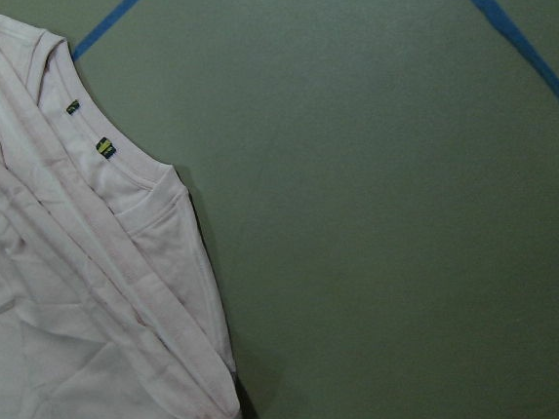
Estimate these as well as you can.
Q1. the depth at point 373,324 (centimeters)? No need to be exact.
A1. 29 centimeters from the camera.

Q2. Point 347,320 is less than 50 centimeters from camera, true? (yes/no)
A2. Yes.

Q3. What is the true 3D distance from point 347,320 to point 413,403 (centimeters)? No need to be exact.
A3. approx 6 centimeters

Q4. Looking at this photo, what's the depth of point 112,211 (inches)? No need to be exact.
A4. Maybe 14 inches.

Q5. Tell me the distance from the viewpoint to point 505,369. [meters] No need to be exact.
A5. It's about 0.26 meters away.

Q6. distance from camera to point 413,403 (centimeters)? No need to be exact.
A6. It's about 28 centimeters away.

